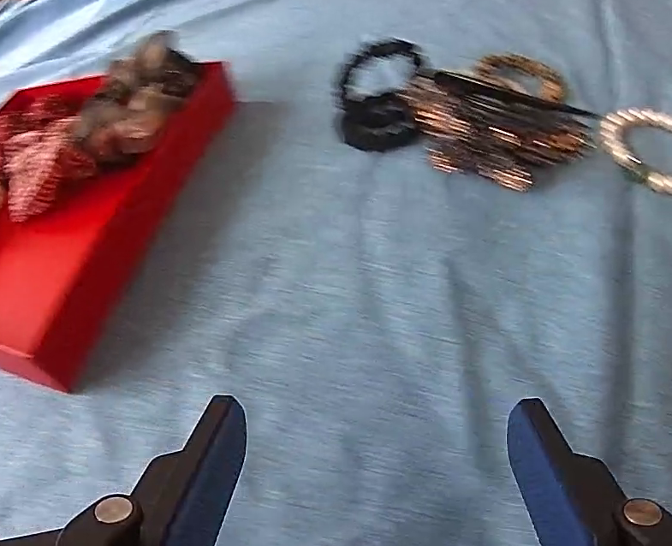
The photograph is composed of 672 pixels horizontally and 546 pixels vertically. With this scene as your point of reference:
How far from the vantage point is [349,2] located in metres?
0.443

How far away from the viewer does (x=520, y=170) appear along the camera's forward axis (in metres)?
0.253

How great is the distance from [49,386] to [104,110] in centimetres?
17.1

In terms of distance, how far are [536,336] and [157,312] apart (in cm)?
17.7

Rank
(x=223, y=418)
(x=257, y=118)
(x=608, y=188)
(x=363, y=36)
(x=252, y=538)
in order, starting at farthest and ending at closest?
(x=363, y=36), (x=257, y=118), (x=608, y=188), (x=252, y=538), (x=223, y=418)

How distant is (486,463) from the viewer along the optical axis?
0.175 m

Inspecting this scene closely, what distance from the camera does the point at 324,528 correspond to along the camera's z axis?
0.170 m

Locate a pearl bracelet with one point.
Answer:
(661, 153)

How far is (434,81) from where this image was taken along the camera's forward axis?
27.4 centimetres

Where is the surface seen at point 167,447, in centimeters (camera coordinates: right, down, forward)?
(-7.1, 7.2, 20.2)

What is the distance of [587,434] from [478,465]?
1.68 inches

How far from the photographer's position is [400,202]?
26.8 centimetres

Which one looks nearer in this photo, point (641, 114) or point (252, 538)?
point (252, 538)

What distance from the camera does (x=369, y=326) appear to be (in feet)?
0.735

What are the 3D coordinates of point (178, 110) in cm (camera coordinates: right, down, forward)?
(-9.7, -9.8, 29.9)

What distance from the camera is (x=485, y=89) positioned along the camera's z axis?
256mm

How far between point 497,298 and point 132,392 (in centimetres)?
16.9

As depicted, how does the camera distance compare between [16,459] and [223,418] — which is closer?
[223,418]
